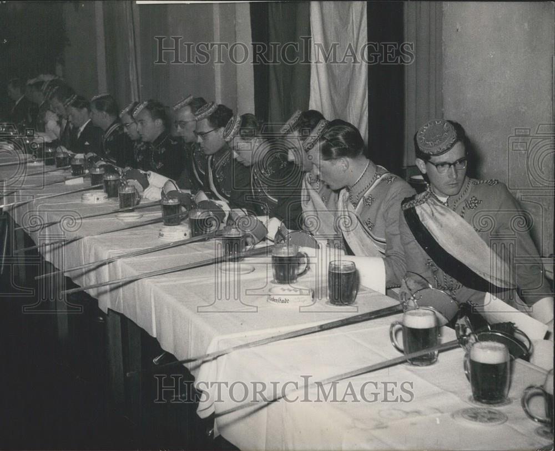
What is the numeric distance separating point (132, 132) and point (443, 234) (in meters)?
3.65

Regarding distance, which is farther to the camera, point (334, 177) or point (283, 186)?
point (283, 186)

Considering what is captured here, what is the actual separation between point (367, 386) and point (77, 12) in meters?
9.49

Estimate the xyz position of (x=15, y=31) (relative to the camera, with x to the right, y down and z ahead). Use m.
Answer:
(-3.96, -2.94, 10.02)

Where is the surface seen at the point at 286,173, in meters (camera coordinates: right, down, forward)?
(0.05, -0.28, 3.61)

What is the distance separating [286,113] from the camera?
17.0 feet

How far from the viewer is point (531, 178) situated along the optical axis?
3.72 metres

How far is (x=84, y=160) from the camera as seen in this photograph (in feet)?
15.9

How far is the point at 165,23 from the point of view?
7.48 m

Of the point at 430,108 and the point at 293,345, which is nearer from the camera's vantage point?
the point at 293,345

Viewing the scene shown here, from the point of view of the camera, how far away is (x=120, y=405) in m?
2.65

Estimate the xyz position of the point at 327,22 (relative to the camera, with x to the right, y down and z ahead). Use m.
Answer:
(0.33, -1.34, 4.38)

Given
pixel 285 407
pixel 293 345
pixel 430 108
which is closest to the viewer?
pixel 285 407

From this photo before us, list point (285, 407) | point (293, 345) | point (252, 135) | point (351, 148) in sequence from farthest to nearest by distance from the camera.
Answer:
point (252, 135), point (351, 148), point (293, 345), point (285, 407)

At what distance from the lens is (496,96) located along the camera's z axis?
3898mm

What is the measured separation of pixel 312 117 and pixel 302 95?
5.32ft

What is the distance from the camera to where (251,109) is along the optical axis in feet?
19.9

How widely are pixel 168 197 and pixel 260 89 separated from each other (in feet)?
9.08

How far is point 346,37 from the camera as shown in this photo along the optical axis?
14.4 ft

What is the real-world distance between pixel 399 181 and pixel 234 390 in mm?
1626

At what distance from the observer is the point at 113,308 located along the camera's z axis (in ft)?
7.82

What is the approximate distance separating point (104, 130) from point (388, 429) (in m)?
5.18
